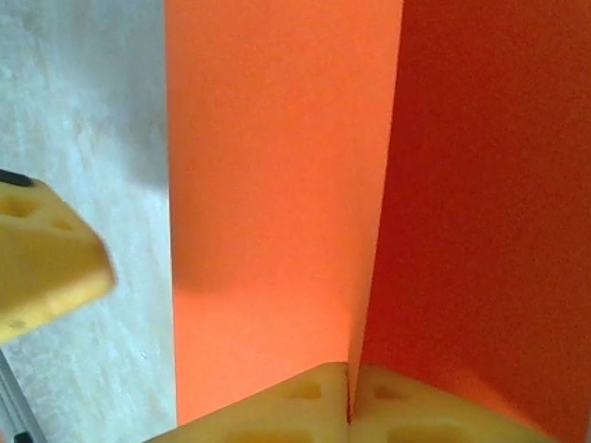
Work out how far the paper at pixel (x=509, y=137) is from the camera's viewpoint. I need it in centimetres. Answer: 9
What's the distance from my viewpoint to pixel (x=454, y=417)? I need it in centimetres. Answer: 7
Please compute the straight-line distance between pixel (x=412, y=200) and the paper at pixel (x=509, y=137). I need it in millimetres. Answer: 24
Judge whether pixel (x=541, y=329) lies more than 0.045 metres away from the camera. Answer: Yes
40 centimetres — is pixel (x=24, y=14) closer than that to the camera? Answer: Yes
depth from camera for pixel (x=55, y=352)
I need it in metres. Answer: 0.38
